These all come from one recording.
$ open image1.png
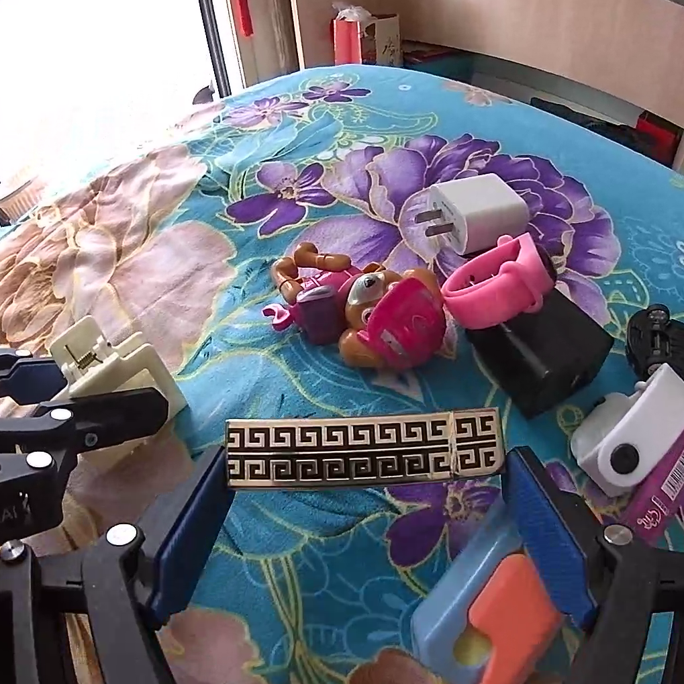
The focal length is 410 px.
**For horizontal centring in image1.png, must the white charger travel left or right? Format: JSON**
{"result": "left"}

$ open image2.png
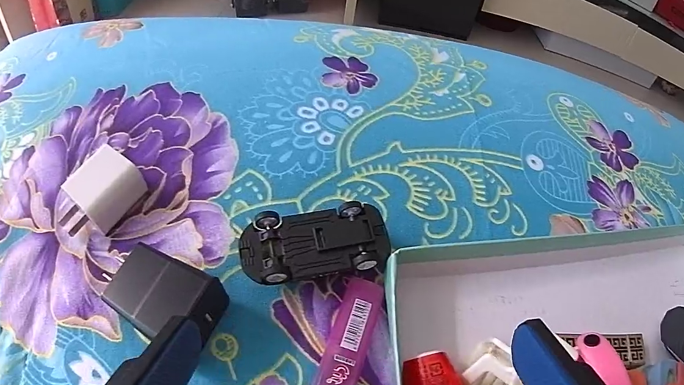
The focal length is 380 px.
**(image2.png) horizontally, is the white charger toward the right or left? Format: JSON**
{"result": "left"}

